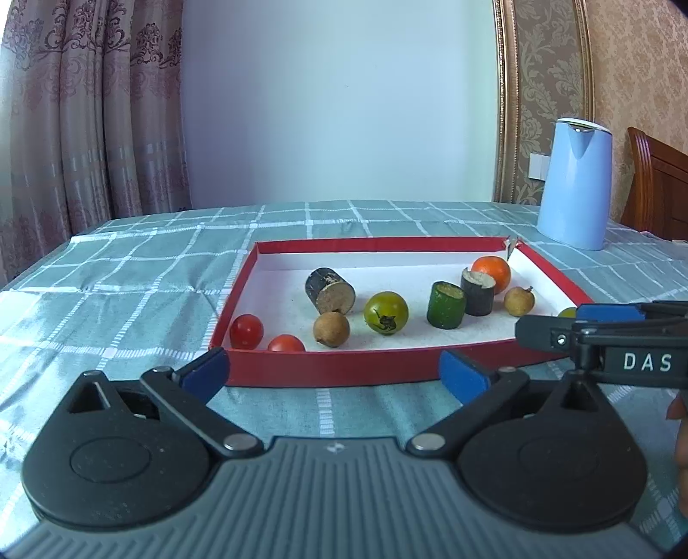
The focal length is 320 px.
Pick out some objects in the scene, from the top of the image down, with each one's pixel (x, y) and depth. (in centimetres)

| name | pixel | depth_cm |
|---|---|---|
| light blue kettle | [574, 211] | 43.9 |
| red and white tray | [269, 285] | 32.2 |
| dark cut vegetable piece | [478, 287] | 25.9 |
| dark cut vegetable piece | [326, 289] | 25.3 |
| green round fruit | [386, 312] | 23.4 |
| red cherry tomato | [246, 331] | 22.1 |

